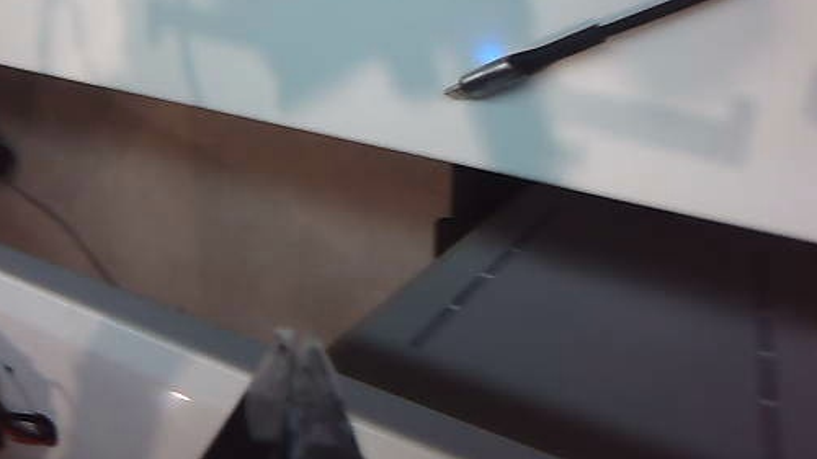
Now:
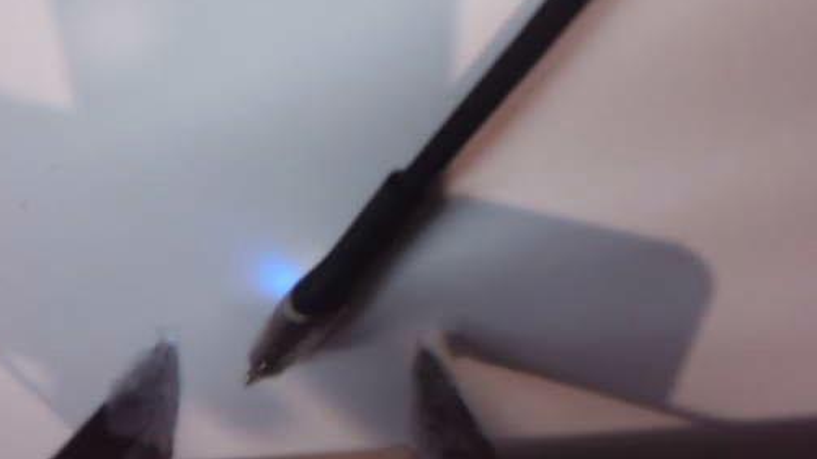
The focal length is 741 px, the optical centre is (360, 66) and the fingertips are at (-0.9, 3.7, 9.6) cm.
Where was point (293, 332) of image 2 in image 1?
[499, 72]
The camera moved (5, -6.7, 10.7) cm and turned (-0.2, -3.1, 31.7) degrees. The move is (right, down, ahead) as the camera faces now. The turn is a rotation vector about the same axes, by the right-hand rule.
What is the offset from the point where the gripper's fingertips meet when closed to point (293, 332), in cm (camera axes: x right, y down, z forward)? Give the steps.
Same point in image 1: (499, 72)
Lens distortion: small
Corrected for the turn = (499, 72) rotated by (0.2, 3.1, -31.7) degrees = (520, -16)
Parallax in y = -16 - 332 = -348 px
Pixels from centre = -16 - 66 = -82 px
Depth = (focal length * move down - pixels from centre * move ahead) / parallax = (741 * (-6.7) - (-82) * 10.7) / (-348) = (-4964.7 - (-877.4)) / (-348) = -4087.3 / (-348) = 11.7 cm
Right of the camera = (x - centre x) * depth / focal length = (293 - 360) * 11.7 / 741 = -1.1 cm
Down from the camera = (y - centre y) * depth / focal length = (332 - 66) * 11.7 / 741 = 4.2 cm
Offset = (right, down, depth) - fingertips = (-1.1, 4.2, 11.7) - (-0.9, 3.7, 9.6) = (-0.2, 0.5, 2.1) cm
Would closing now pinch that exact spot? no
